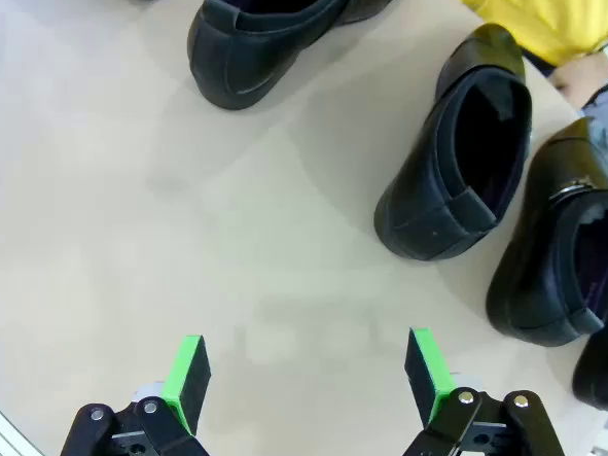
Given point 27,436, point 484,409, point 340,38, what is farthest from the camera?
point 340,38

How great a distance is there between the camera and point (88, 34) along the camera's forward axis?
0.273 m

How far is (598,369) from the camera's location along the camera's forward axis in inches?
10.49

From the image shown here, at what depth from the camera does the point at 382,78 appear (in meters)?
0.307

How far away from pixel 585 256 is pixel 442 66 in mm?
216

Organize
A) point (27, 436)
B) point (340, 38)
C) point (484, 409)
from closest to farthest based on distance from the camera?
point (484, 409) < point (27, 436) < point (340, 38)

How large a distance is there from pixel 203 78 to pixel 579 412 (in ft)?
1.573

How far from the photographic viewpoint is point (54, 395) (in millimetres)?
221

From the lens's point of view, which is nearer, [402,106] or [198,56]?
[198,56]

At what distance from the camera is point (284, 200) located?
276mm

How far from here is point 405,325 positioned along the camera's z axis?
0.900ft

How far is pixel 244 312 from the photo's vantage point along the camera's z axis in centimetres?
25.8

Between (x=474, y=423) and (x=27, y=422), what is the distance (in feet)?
1.028

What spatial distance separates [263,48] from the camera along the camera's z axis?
21.6cm

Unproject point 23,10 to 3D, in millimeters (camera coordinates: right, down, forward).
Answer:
(-298, -233, 266)

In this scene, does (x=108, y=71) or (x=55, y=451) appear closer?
(x=55, y=451)

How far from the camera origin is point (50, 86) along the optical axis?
0.260 m

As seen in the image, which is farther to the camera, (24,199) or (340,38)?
(340,38)

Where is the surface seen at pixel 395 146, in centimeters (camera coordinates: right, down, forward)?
(7.5, -6.7, 29.8)

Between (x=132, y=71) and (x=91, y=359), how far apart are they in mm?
232

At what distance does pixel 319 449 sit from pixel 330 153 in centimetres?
22.7

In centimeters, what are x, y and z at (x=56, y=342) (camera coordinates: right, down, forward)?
(-18.7, 8.5, 23.0)

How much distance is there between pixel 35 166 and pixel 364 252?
0.275 m
